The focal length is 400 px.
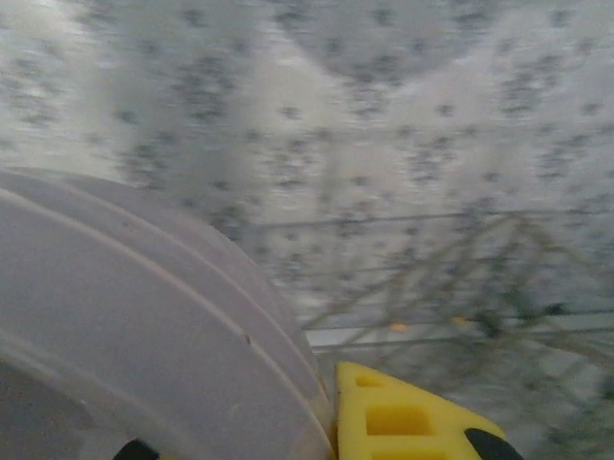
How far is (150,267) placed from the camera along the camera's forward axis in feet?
0.188

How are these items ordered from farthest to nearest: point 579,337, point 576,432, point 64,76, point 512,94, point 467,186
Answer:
point 579,337
point 576,432
point 467,186
point 512,94
point 64,76

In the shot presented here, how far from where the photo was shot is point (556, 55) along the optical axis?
0.274 meters

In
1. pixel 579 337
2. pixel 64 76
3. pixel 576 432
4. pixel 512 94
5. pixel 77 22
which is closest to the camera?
pixel 77 22

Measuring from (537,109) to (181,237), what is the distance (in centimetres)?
32.0

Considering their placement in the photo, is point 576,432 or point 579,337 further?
point 579,337

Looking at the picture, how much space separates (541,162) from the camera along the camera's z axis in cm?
34.0

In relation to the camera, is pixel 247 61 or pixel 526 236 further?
pixel 526 236

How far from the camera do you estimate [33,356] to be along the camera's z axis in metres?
0.042

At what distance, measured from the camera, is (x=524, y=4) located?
25.0 centimetres

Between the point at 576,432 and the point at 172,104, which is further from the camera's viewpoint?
the point at 576,432

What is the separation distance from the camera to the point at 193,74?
26.6 cm

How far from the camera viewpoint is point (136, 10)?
0.776ft

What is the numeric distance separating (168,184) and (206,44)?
0.119 m

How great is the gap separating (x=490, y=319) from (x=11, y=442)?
45.0 centimetres

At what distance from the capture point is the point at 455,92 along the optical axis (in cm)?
28.9

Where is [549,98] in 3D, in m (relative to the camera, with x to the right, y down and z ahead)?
(0.181, -0.098, 0.297)

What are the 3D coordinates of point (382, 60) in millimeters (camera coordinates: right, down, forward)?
(50, -113, 268)

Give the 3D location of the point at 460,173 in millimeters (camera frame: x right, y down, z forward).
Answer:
(131, -48, 343)

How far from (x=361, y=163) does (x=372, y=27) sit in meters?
0.105

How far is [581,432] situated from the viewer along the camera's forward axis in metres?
0.397

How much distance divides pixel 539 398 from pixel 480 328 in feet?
0.302

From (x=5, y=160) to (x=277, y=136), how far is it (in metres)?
0.203
